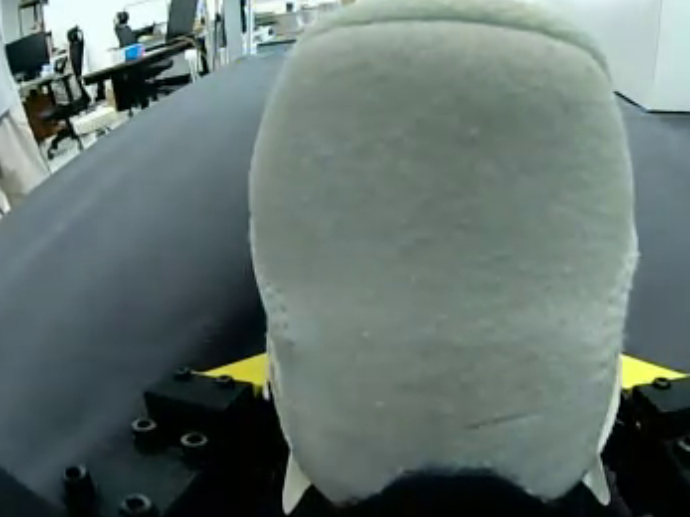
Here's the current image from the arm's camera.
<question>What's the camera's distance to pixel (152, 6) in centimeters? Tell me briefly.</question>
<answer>Around 411.9 cm.</answer>
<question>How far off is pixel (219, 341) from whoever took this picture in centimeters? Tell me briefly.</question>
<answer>About 17.1 cm from the camera.</answer>
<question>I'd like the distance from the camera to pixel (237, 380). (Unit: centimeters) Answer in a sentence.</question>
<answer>Pixel (237, 380) sits about 9.4 cm away.</answer>
